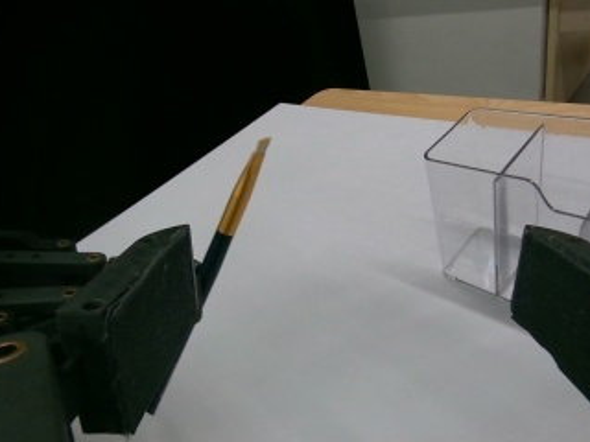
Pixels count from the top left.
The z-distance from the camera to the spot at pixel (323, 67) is 158.5 cm.
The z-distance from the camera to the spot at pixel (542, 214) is 18.6 cm.
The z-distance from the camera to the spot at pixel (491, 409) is 20.4 cm.
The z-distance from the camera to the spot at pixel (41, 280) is 17.7 cm.
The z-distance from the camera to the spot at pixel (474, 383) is 21.7 cm.
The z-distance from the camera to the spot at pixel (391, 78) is 165.4 cm.
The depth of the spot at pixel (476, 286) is 26.1 cm.
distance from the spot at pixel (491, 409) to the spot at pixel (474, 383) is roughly 1.6 cm
